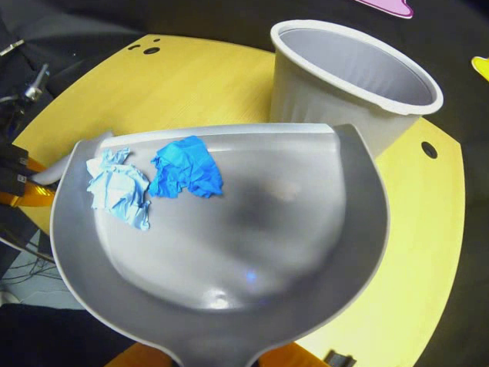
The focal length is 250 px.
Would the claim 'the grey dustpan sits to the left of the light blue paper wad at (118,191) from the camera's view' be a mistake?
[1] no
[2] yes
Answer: 2
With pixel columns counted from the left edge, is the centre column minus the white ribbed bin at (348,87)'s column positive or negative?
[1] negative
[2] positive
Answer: 1
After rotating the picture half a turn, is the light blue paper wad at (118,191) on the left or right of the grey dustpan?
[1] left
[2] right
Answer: 2
